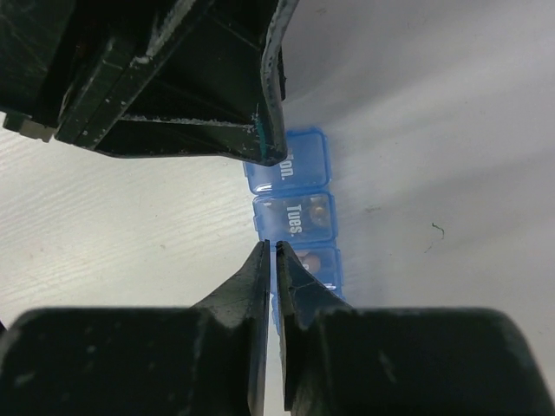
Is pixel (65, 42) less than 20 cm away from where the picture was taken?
Yes.
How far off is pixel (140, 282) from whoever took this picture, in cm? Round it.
Somewhere near 22 cm.
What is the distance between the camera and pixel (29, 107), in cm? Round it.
Roughly 8 cm from the viewpoint.
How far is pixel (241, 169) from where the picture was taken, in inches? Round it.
Maybe 7 in.
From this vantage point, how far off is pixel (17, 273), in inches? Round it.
About 9 in from the camera.
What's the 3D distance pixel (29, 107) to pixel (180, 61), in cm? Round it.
Roughly 4 cm in a straight line.
